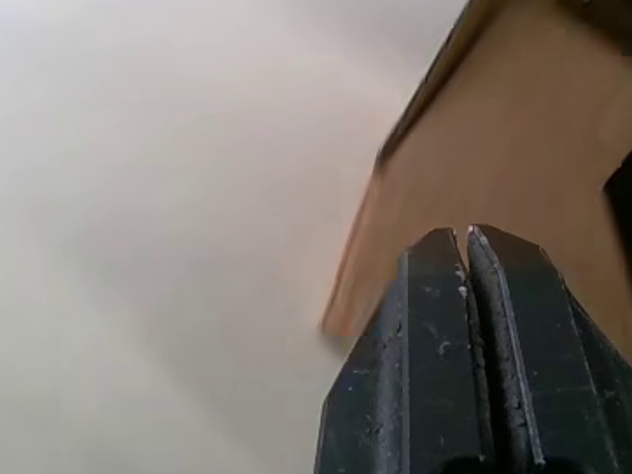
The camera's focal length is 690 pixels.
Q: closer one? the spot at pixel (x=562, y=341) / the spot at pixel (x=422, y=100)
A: The spot at pixel (x=562, y=341).
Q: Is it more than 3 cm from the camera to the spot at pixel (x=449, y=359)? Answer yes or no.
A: Yes.
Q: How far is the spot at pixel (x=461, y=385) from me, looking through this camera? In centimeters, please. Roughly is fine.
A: ~6 cm.
